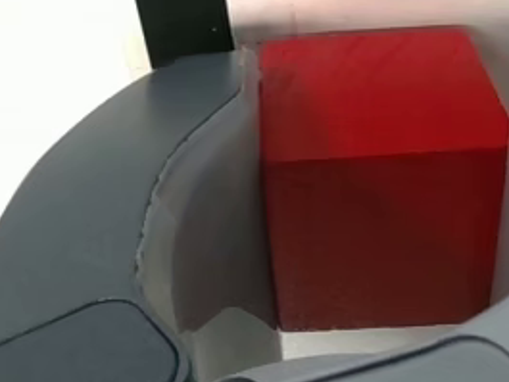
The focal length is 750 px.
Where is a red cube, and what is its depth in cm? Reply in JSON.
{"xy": [387, 175], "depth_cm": 11.5}
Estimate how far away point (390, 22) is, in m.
0.15
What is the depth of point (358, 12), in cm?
14.8
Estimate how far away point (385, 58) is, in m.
0.14
